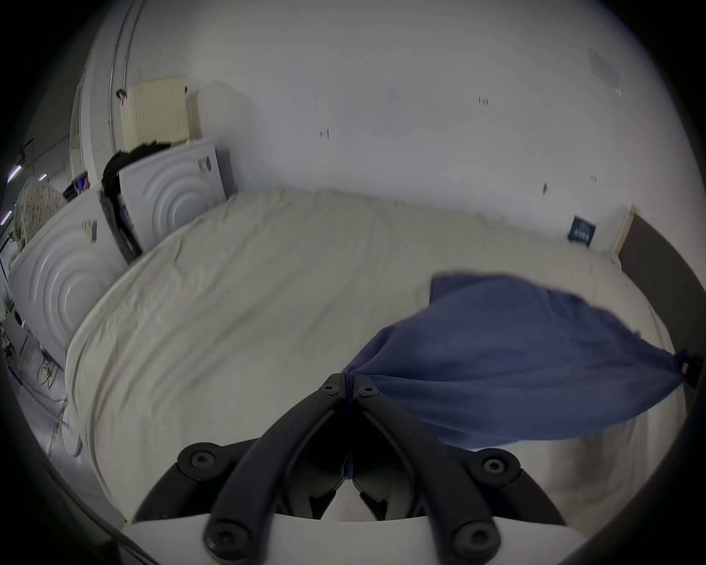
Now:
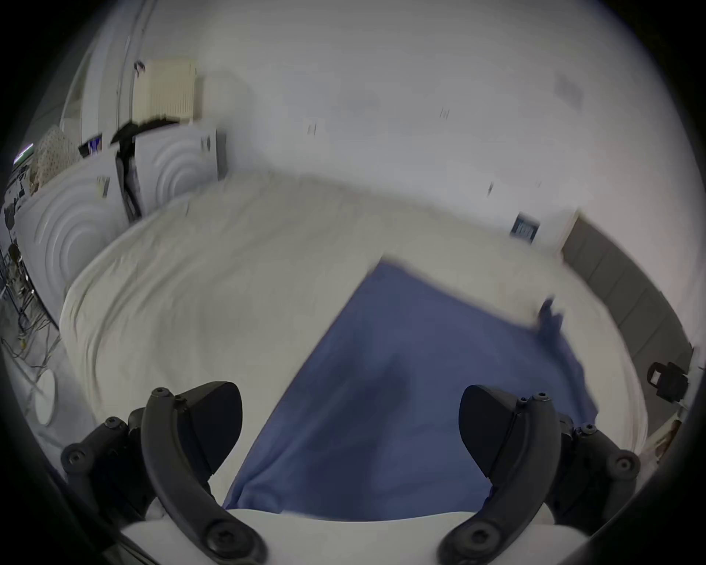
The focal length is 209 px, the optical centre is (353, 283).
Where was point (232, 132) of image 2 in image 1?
[234, 148]
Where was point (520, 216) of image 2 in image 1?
[575, 220]
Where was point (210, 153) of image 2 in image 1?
[212, 174]
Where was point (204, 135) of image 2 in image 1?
[202, 155]
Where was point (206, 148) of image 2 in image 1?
[207, 169]
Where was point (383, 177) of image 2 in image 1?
[417, 182]
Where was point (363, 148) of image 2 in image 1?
[388, 148]
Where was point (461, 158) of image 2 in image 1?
[507, 152]
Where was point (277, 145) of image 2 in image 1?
[286, 156]
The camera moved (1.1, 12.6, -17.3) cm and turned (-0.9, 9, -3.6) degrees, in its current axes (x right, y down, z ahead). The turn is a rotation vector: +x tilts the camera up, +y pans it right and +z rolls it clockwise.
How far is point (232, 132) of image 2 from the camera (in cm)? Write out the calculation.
In image 1: (234, 148)
Lens distortion: too large to triangulate
Estimated depth ≈ 94.7 cm
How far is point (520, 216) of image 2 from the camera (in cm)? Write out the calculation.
In image 1: (575, 220)
Lens distortion: too large to triangulate
Estimated depth ≈ 89.0 cm
